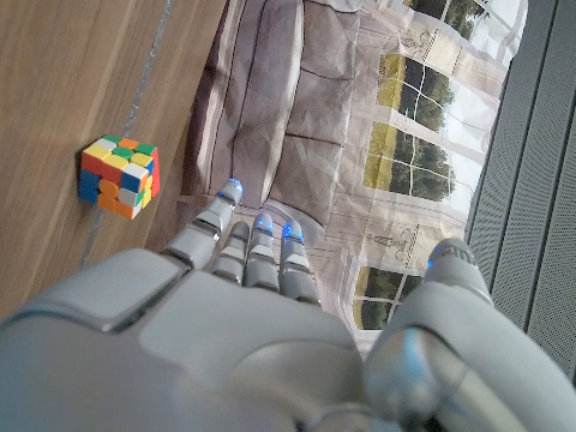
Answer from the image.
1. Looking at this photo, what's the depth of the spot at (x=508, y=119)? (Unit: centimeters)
161.8 cm
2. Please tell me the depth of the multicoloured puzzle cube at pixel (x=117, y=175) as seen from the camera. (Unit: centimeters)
26.6 cm
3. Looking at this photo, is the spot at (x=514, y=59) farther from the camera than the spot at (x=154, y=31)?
yes
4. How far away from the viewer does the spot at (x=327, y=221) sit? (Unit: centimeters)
68.4 cm
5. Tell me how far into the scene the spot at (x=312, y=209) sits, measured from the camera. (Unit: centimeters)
68.3 cm
